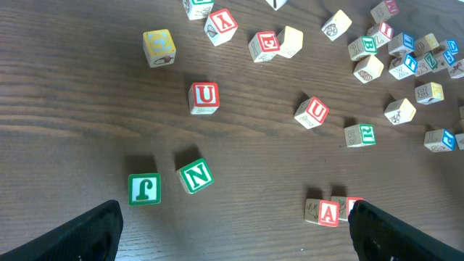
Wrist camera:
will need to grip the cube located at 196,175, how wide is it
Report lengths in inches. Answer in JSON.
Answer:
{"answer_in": 1.3}
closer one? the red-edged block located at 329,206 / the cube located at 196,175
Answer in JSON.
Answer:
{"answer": "cube"}
